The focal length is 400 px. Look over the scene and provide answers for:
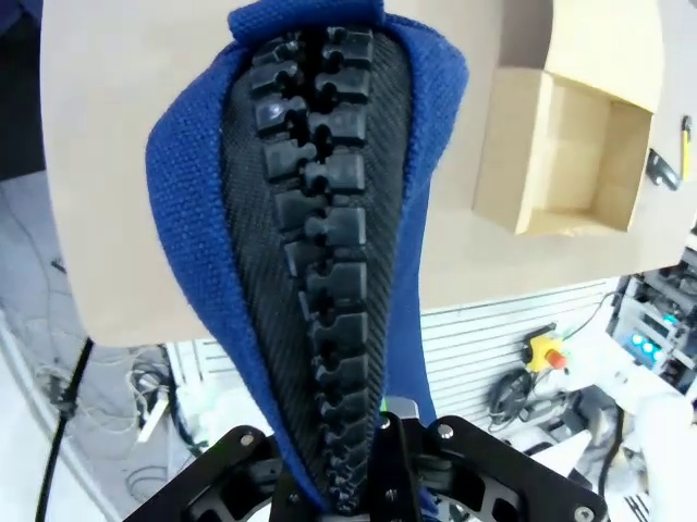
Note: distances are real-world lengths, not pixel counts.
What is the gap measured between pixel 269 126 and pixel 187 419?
706mm

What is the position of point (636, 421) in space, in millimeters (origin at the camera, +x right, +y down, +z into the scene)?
(626, 337, 651)

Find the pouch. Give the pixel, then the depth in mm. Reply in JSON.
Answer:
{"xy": [197, 249], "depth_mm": 62}

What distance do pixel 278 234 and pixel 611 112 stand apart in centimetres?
61.9

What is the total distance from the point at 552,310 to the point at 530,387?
0.763ft

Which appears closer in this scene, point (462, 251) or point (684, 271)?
point (462, 251)

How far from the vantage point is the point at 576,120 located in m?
0.462

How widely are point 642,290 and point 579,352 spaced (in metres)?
2.130

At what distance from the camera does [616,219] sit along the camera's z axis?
48.7cm

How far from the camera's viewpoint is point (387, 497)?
0.261 feet

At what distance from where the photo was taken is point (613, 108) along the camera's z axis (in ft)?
1.524

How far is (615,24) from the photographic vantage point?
320 millimetres

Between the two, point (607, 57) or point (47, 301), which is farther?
point (47, 301)

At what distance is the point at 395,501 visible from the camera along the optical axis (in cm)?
7.8

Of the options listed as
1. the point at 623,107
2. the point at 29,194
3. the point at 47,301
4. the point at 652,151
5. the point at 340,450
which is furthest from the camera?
the point at 47,301

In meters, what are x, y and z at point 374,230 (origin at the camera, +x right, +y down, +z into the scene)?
(0.004, -0.006, 0.061)

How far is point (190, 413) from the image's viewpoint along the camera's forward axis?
0.629 metres

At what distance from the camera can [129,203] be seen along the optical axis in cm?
34.4
